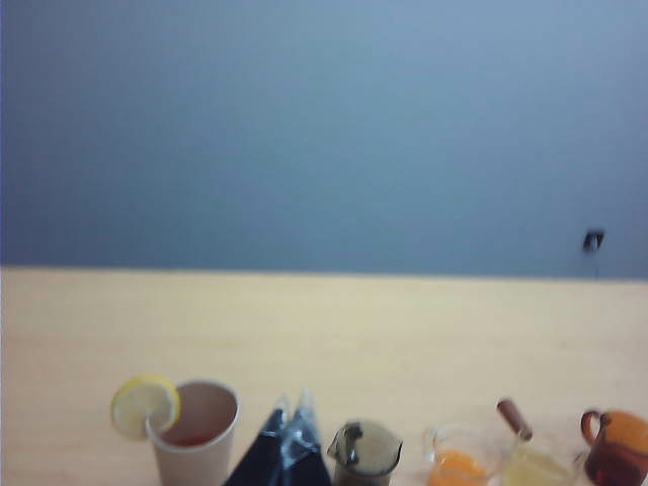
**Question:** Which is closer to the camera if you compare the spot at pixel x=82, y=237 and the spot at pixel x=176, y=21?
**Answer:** the spot at pixel x=176, y=21

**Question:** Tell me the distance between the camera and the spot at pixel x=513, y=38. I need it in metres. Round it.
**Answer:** 1.6 meters

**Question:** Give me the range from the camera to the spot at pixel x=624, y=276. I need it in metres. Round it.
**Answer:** 2.2 meters

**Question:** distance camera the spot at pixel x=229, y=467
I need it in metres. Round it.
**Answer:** 0.4 meters

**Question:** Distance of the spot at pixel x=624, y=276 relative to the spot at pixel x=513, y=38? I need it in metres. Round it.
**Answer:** 1.3 meters

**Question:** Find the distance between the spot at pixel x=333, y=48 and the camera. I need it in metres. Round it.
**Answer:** 1.5 meters

